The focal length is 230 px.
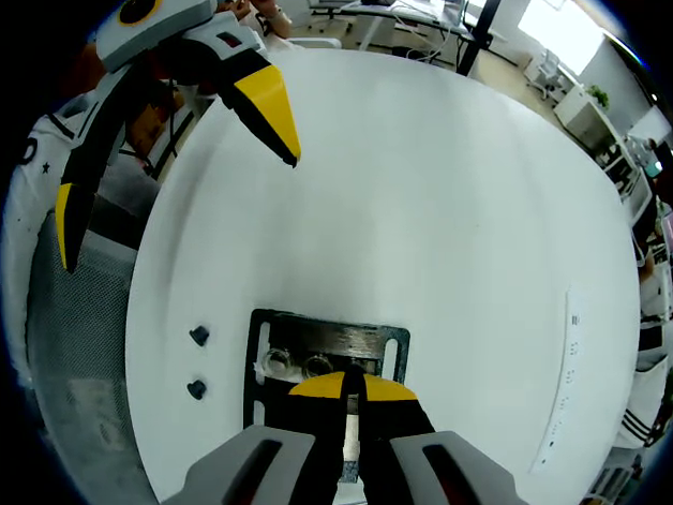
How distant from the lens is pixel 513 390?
161mm

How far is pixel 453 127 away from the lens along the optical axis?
0.262 metres

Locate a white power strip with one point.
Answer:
(559, 391)

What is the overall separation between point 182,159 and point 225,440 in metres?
0.348

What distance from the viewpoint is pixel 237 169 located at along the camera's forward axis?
0.771ft

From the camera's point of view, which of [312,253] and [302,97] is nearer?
[312,253]

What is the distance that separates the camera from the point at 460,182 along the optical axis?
23.2 centimetres

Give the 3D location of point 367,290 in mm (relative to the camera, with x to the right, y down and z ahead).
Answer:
(27, 33, 197)

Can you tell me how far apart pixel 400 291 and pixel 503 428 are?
0.718 feet

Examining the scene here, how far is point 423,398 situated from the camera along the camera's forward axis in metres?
0.167

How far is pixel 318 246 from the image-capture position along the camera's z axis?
0.208 meters

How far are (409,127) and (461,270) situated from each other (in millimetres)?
194

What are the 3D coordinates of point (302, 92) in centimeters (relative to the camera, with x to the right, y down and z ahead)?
(-5.3, -24.1, 27.8)

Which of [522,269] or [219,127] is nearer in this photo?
[522,269]

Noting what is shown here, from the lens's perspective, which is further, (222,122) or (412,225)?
(222,122)

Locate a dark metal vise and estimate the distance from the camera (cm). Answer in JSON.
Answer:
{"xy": [326, 335], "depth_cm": 14.3}

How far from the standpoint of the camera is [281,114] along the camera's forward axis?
84 mm

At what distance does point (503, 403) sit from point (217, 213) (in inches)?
14.93

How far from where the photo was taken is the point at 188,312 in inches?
7.42
